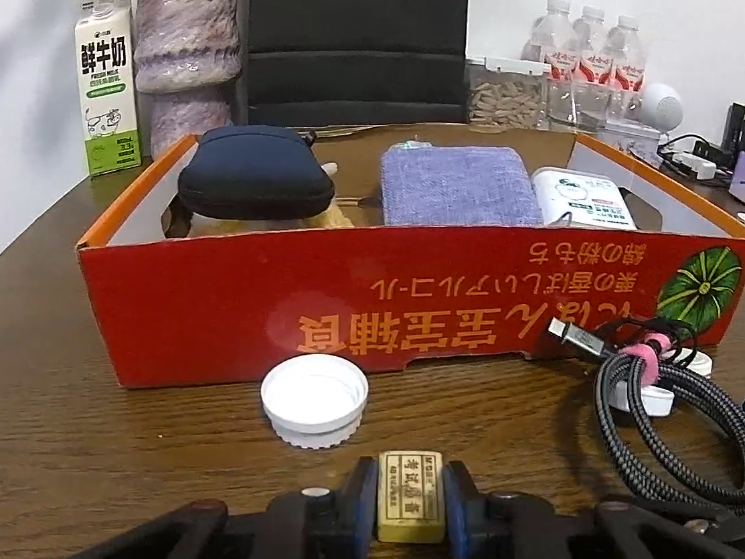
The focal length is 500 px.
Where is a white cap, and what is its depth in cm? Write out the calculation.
Pixel: (316, 400)
Edges: (260, 402), (367, 402)
Apparent size = 367 - 260 = 107 px
Real size: about 4.2 cm
Depth = focal length * real size / apparent size = 500 * 4.2 / 107 = 19.6 cm
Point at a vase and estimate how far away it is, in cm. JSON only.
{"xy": [185, 55], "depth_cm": 46.0}
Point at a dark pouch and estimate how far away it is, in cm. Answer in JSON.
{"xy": [256, 179], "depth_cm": 20.4}
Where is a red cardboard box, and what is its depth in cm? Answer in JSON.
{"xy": [416, 303], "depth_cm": 20.6}
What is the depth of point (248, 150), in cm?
22.7
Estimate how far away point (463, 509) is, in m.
0.108
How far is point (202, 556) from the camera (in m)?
0.076
